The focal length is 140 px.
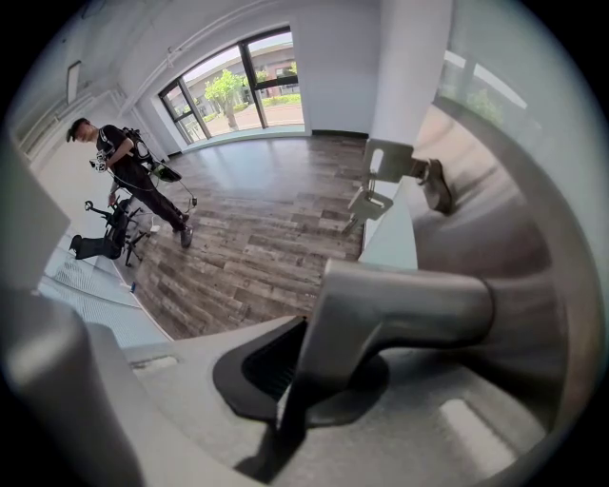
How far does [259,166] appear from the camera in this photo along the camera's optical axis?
179.2cm

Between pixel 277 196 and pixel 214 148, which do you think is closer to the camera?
pixel 277 196

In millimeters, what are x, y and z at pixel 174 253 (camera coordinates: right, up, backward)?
(-1537, -110, -1309)

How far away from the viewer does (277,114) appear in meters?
2.012

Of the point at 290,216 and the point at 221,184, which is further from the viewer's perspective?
the point at 221,184

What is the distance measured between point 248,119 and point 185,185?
1.740 metres

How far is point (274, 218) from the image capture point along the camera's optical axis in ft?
4.483

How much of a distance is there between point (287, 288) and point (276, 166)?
5.053 feet

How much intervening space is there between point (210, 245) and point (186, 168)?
2.280 meters

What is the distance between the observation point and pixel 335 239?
1.211m

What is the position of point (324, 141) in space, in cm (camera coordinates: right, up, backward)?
(27.1, 159.2, -193.5)

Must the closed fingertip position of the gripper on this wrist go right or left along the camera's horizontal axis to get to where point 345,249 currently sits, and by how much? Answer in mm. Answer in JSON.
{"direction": "right", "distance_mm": 326}

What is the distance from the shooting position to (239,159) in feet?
6.470

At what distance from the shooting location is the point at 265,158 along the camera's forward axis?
1.876 metres

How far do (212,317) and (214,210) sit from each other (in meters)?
1.182

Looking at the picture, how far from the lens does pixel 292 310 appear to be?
997mm

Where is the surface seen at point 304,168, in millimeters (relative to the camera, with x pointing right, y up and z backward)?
(-30, 932, -1657)

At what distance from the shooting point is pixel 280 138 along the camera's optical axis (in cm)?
215.1

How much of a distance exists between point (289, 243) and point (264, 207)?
0.516m

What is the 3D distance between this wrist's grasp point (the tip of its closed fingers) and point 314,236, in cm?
114.3

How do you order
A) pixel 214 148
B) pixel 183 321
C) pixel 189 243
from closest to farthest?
1. pixel 183 321
2. pixel 189 243
3. pixel 214 148

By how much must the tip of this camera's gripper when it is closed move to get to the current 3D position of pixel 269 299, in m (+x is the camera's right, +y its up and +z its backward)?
(-0.282, -0.372, -0.937)

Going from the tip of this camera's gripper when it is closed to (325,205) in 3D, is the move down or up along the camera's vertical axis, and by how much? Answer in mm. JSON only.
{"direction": "up", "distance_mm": 425}

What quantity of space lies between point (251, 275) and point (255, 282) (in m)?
0.069

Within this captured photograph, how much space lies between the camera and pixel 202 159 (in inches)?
87.58

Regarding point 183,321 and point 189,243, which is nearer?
point 183,321

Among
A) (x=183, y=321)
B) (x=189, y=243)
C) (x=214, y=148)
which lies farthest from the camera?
(x=214, y=148)
